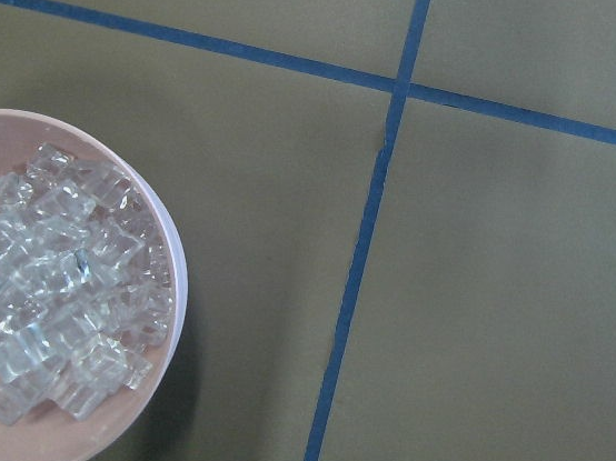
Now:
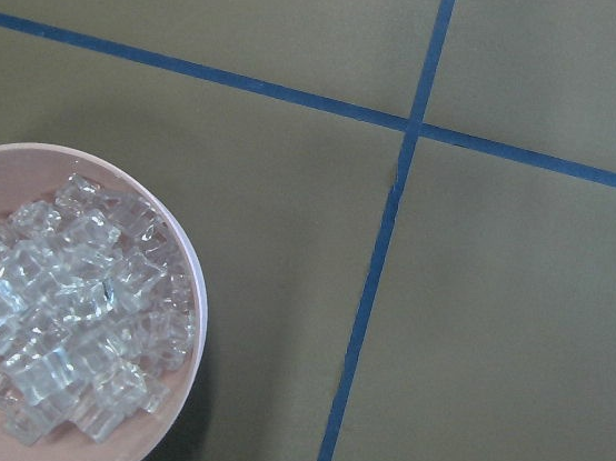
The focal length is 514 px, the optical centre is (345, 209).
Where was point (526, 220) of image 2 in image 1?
[521, 182]
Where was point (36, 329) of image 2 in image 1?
[11, 305]
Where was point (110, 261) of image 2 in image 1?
[84, 233]
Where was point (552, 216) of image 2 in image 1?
[548, 176]
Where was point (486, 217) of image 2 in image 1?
[479, 179]
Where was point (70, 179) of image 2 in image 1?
[40, 149]
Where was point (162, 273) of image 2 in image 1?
[140, 245]
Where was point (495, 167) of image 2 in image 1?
[487, 127]
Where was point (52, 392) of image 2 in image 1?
[29, 369]
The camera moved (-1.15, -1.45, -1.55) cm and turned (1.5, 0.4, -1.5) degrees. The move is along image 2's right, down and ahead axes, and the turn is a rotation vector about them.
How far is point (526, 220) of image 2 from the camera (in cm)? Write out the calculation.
Same point in image 1: (521, 182)
Lens distortion: small
Corrected for the turn = (521, 182) rotated by (-1.5, -0.4, 1.5) degrees = (517, 200)
Shift in y = 200 - 220 = -20 px
Pixels from centre = 200 - 209 = -9 px
Depth = (focal length × move down - pixels from centre × move ahead) / shift = (514 × (-1.45) - (-9) × (-1.55)) / (-20) = (-745.3 - 13.95) / (-20) = -759.25 / (-20) = 38.0 cm
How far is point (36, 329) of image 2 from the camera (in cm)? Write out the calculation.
Same point in image 1: (11, 305)
Lens distortion: small
Corrected for the turn = (11, 305) rotated by (-1.5, -0.4, 1.5) degrees = (2, 311)
Shift in x = 2 - 36 = -34 px
Pixels from centre = 2 - 345 = -343 px
Depth = (focal length × move right - pixels from centre × move ahead) / shift = (514 × (-1.15) - (-343) × (-1.55)) / (-34) = (-591.1 - 531.65) / (-34) = -1122.75 / (-34) = 33.0 cm
